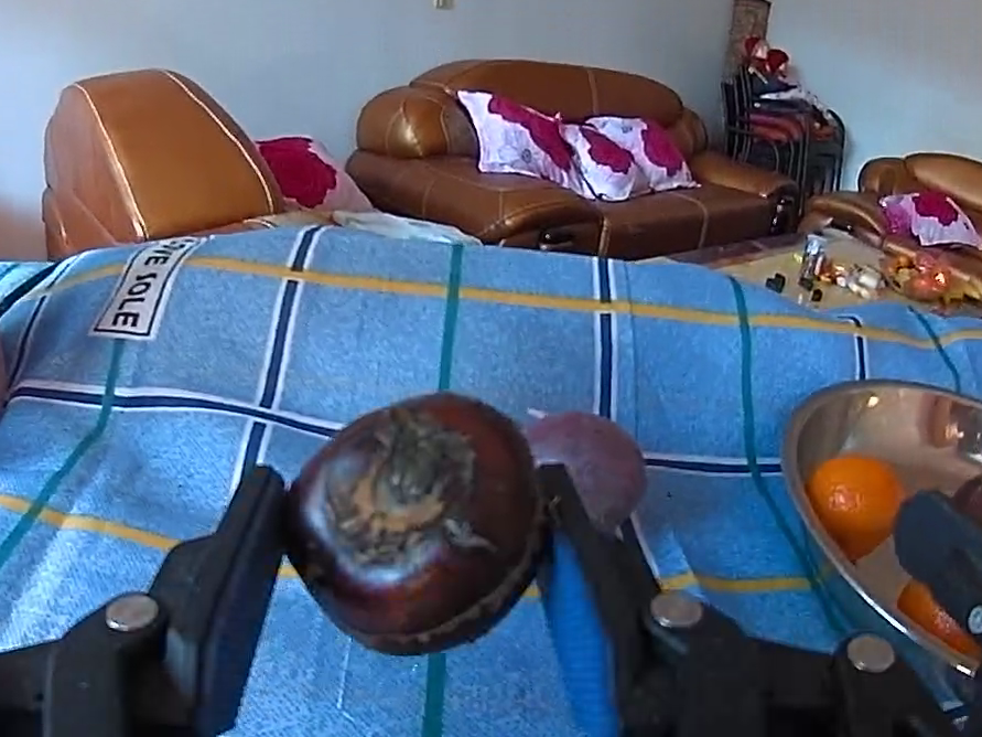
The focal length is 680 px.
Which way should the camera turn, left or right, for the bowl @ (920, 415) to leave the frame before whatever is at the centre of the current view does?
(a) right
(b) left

(b) left

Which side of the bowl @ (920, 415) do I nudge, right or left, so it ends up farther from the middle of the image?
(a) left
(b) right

(a) left

